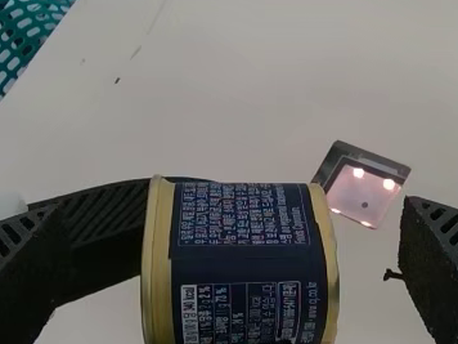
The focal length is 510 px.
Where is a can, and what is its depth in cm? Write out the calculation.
Location: (245, 259)
Endpoints: (142, 301), (337, 310)
Span in the image = √((337 − 142)² + (310 − 301)²) = 195 px
Actual span ≈ 5.0 cm
Distance = focal length × actual span ÷ span in the image = 510 × 5.0 ÷ 195 = 13.1 cm
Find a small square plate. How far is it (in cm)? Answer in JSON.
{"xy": [364, 188], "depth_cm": 36.3}
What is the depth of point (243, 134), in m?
0.418
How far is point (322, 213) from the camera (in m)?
0.141
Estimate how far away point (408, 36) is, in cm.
39.7
